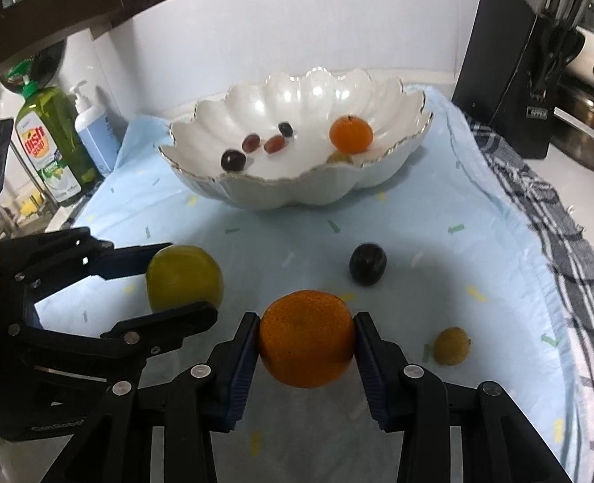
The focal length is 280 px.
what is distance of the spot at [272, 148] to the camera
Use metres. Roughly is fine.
0.31 metres.
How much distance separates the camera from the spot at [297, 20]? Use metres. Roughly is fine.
0.31 metres.
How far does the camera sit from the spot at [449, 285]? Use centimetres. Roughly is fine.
17 centimetres.
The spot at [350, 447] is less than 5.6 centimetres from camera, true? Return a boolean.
False
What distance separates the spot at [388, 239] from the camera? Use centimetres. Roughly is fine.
21 centimetres.
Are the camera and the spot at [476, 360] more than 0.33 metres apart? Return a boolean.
False
